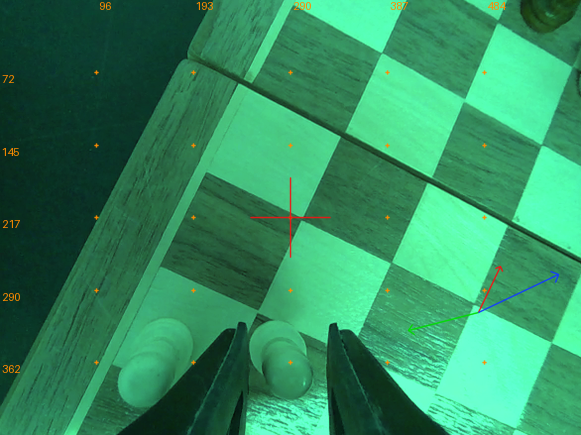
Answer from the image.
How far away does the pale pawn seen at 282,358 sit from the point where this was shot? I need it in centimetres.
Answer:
About 9.0 cm
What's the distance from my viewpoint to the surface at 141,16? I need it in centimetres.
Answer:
About 13.4 cm
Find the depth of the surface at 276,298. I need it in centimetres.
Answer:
About 11.3 cm
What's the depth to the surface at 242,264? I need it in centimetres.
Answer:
About 11.2 cm
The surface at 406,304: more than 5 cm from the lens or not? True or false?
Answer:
True
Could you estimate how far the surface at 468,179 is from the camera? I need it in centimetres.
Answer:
About 12.2 cm
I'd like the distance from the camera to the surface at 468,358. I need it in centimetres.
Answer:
About 12.2 cm
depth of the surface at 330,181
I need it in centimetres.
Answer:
About 11.6 cm
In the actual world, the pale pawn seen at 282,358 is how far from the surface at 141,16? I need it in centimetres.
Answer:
About 12.2 cm
